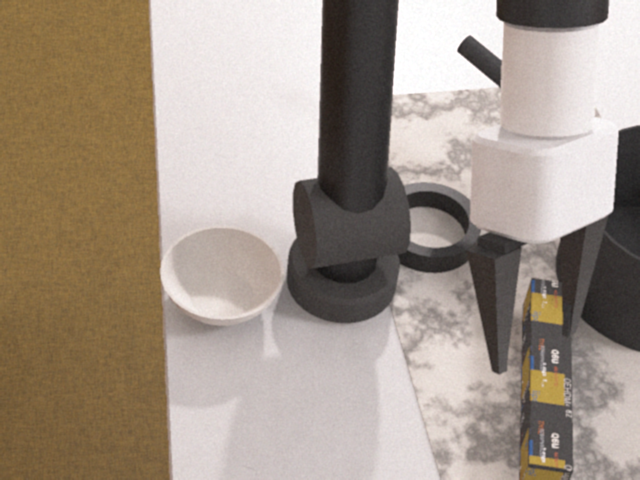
checking depth order, pixel (553, 348) or pixel (186, 131) nearer the camera? -> Pixel (553, 348)
Where along the depth axis is the bowl at (222, 274), counting from the camera? In centimeters, please. -> Around 119.6 cm
Need depth of the box at (545, 386) from the camera. In centimeters, please. -> Around 108.8 cm
